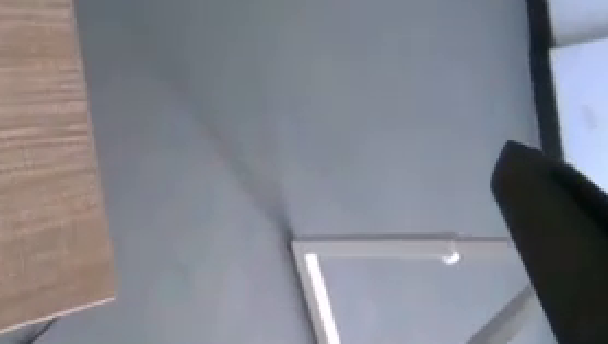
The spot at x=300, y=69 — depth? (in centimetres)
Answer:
162.5 cm
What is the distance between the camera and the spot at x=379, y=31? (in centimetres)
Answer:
187.1 cm
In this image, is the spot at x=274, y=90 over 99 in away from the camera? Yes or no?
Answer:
no
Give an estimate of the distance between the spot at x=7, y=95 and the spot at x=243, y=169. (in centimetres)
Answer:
117.8 cm
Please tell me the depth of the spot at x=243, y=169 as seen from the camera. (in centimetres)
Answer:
145.3 cm
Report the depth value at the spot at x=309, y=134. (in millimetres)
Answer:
1623 mm
